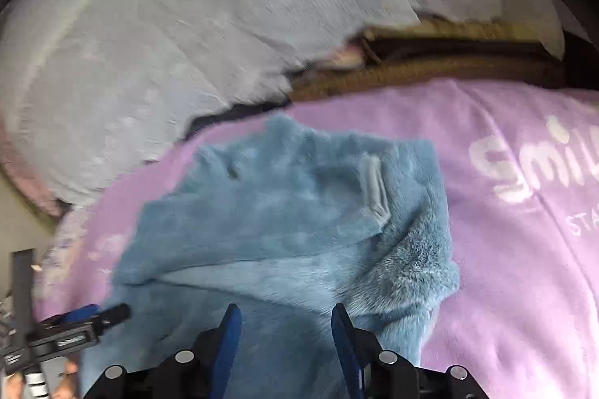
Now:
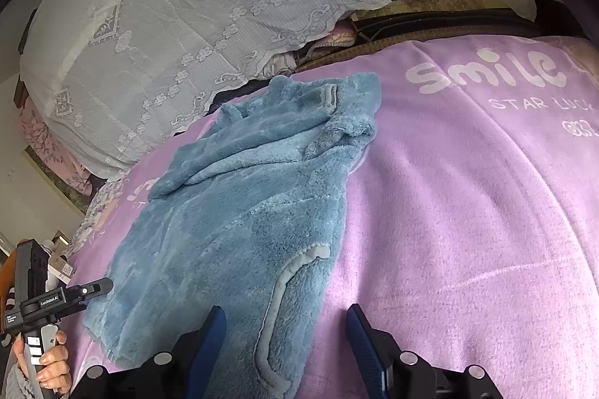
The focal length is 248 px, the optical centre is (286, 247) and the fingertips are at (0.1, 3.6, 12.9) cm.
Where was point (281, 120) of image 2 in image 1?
[297, 219]
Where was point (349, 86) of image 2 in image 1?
[402, 165]
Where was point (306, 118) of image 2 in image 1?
[344, 231]
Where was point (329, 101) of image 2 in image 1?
[378, 200]
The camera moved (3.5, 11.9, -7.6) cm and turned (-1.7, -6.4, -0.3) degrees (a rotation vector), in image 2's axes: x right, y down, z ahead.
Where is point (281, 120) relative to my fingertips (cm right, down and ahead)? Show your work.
Same point in image 1: (297, 219)
Lens distortion: too large to triangulate
Depth ≈ 25.7 cm
Right of the camera ≈ -0.6 cm
Down from the camera ≈ -14.5 cm
Offset = (right, down, depth) - fingertips = (-0.6, -14.5, 25.7) - (0.1, 3.6, 12.9) = (-0.7, -18.1, 12.8) cm
Would closing now pinch that exact spot? no
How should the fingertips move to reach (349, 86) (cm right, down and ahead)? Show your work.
Same point in image 1: (402, 165)
Lens distortion: significant, but it mostly cancels in the depth
Without the rotation = (402, 165) rotated by (1.7, 6.4, 0.3) degrees = (440, 152)
Disparity in x = 440 - 349 = 91 px
Pixels from centre = 440 - 286 = 154 px
Depth = (focal length * move right - pixels from centre * move ahead) / disparity = (248 * 3.5 - 154 * (-7.6)) / 91 = (868 - (-1170.4)) / 91 = 2038.4 / 91 = 22.4 cm
Right of the camera ≈ 7.0 cm
Down from the camera ≈ -17.9 cm
Offset = (right, down, depth) - fingertips = (7.0, -17.9, 22.4) - (0.1, 3.6, 12.9) = (6.9, -21.5, 9.5) cm
Would closing now pinch that exact spot? no
